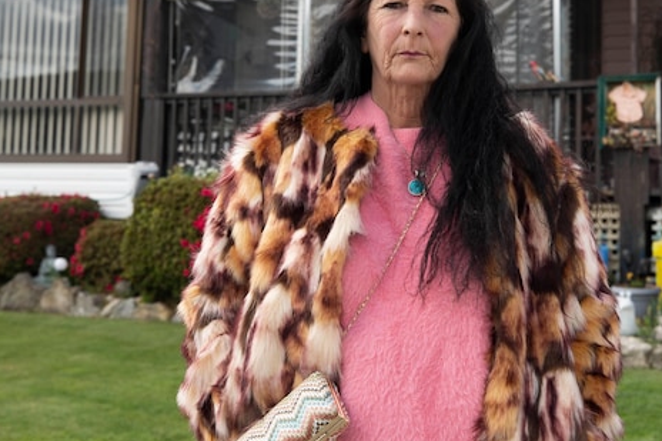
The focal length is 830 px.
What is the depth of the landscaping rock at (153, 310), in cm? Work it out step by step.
Endpoints: (135, 310), (172, 313)
Actual size ≈ 36.2 cm
Apparent size = sqrt((172 - 135)^2 + (313 - 310)^2) = 37 px
Depth = focal length * actual size / apparent size = 830 * 36.2 / 37 = 812.1 cm
